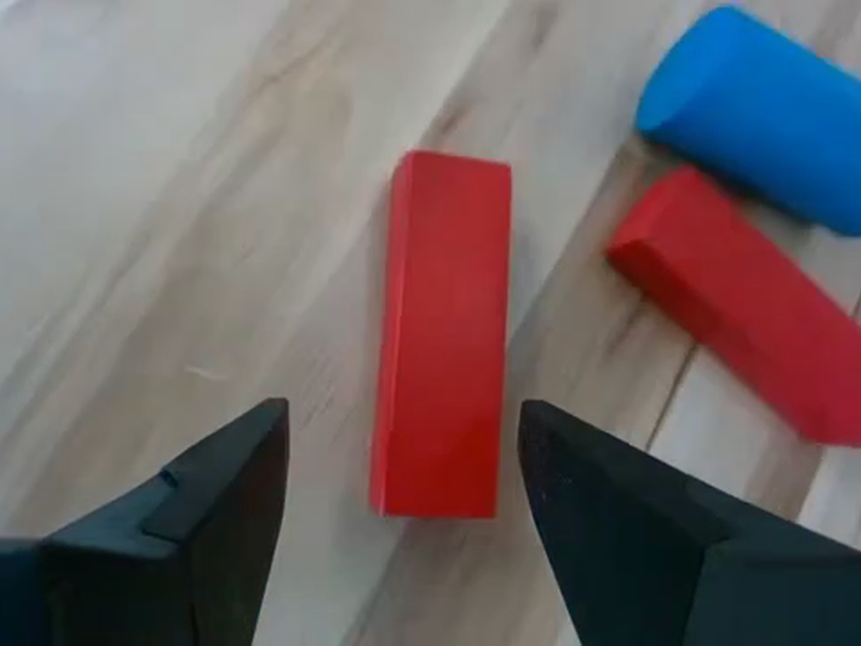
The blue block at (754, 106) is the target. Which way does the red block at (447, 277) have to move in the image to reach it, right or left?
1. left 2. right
2
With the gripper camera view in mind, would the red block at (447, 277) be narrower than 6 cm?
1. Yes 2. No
1
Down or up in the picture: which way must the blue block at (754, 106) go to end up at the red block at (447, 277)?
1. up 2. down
2
